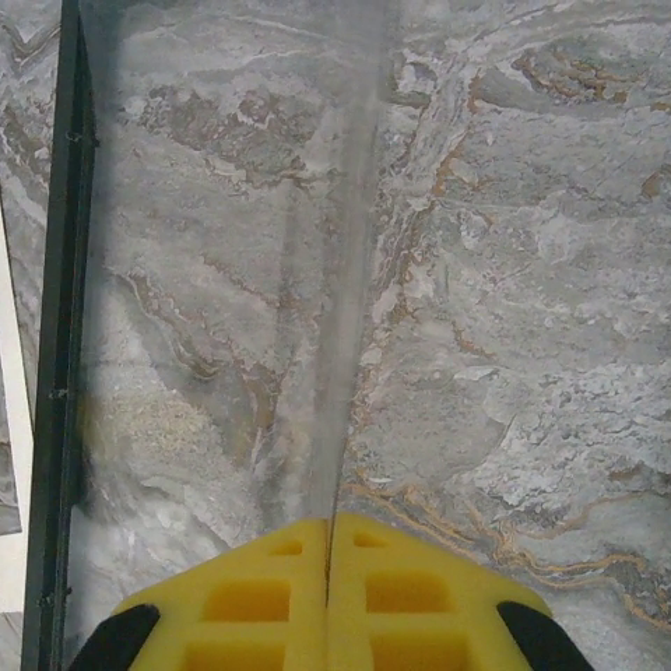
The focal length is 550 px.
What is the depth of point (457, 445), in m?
0.203
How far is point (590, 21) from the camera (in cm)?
18.1
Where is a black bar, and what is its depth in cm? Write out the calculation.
Location: (56, 441)
Edges: (39, 334), (79, 336)
Span in pixels = √((79 - 39)² + (336 - 334)²) = 40 px
Real span ≈ 2.1 cm
Depth = focal length × real span / span in pixels = 550 × 2.1 / 40 = 28.9 cm
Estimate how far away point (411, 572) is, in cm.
7.1
